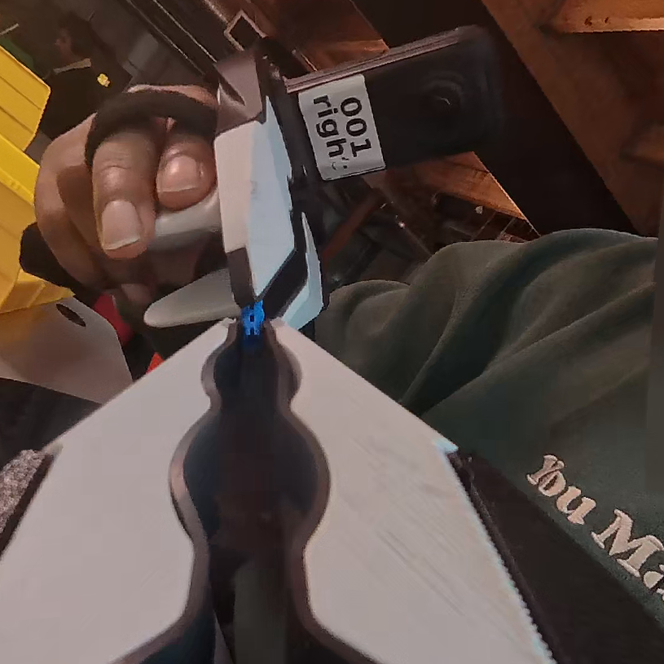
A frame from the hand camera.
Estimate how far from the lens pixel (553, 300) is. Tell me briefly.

Pixel (553, 300) lies at roughly 379 millimetres from the camera.

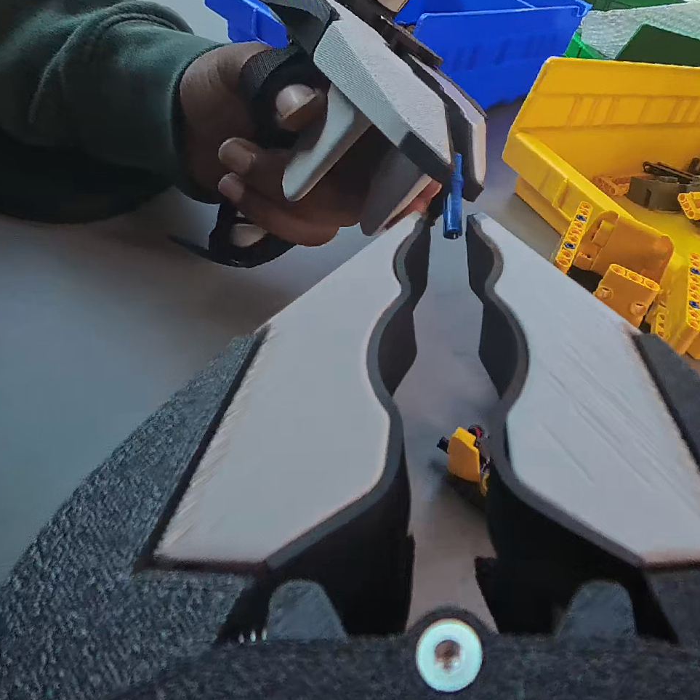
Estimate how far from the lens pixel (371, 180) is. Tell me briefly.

Pixel (371, 180) lies at roughly 231 millimetres from the camera.

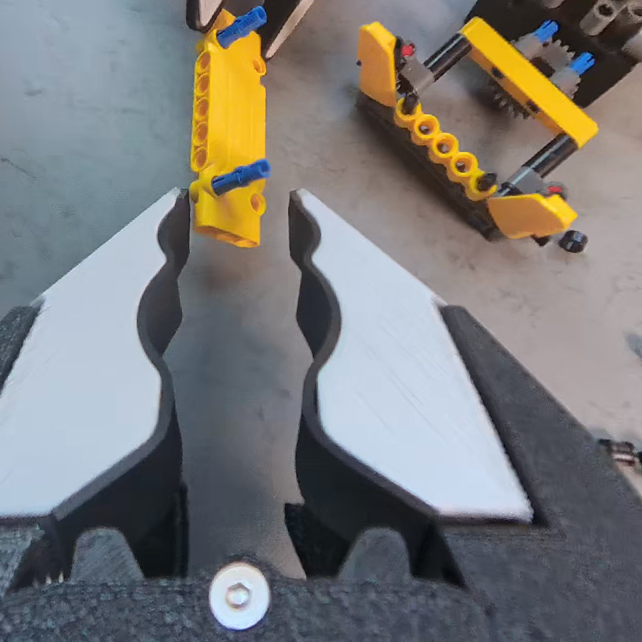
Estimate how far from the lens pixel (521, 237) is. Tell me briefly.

Pixel (521, 237) lies at roughly 178 millimetres from the camera.

